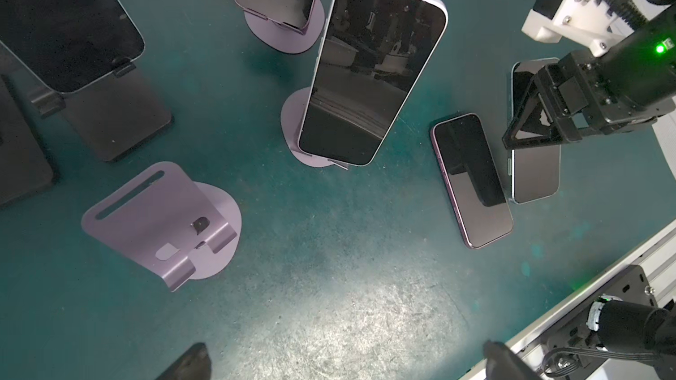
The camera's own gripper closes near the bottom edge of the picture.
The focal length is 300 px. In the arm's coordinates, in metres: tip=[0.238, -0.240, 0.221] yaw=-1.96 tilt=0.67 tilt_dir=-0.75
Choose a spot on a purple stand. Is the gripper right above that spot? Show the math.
Purple stand: at (290, 42)
Spot straight below the gripper: (284, 282)
Error right in the picture ≈ 0.001 m
Error up in the picture ≈ 0.238 m
Picture right, in the arm's axes = (cos(yaw), sin(yaw)) = (cos(-1.96), sin(-1.96)) = (-0.379, -0.925)
Picture up, in the arm's axes = (-sin(yaw), cos(yaw)) = (0.925, -0.379)
Move = error right × picture right + error up × picture up = 0.001 × (-0.379, -0.925) + 0.238 × (0.925, -0.379) = (0.220, -0.091) m
Target = tip + move = (0.238, -0.240) + (0.220, -0.091) = (0.458, -0.331) m
Distance to move = √(0.220² + (-0.091)²) = 0.238 m
Lined up (within 0.02 m)? 0.238 ≥ 0.02, so no
